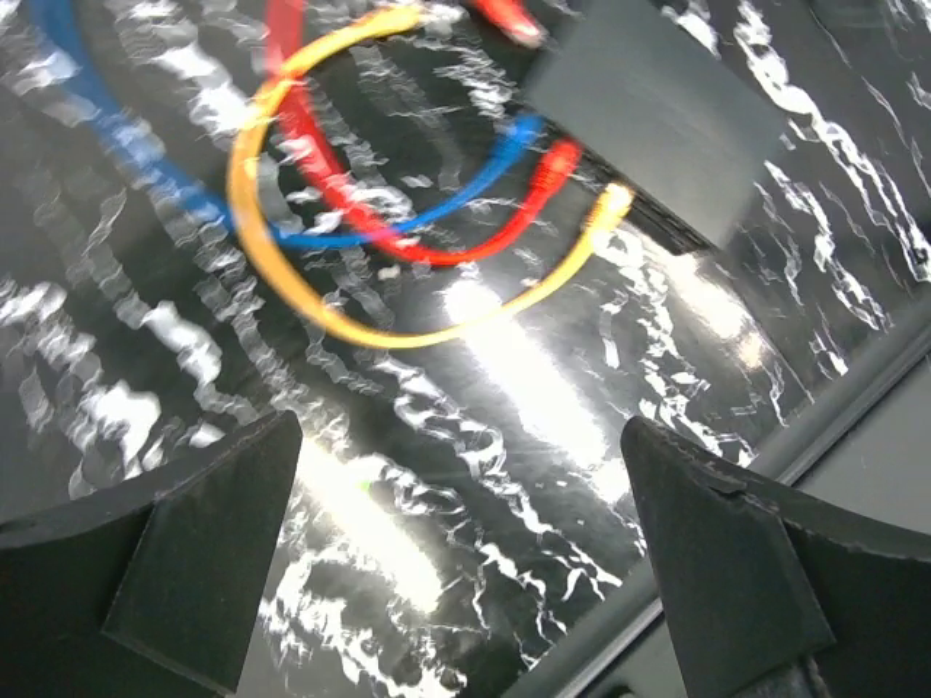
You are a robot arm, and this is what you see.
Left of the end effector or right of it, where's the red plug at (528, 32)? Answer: right
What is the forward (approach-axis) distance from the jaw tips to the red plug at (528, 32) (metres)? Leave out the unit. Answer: 0.306
